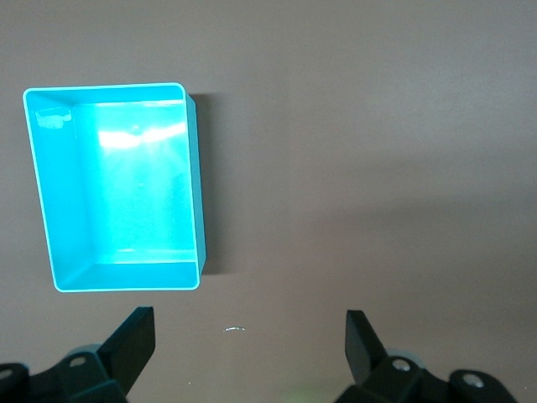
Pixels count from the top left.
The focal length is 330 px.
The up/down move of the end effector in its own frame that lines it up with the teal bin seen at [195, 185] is 6 cm up.
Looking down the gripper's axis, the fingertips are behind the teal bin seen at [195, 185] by 40 cm.
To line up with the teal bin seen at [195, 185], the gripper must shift left.
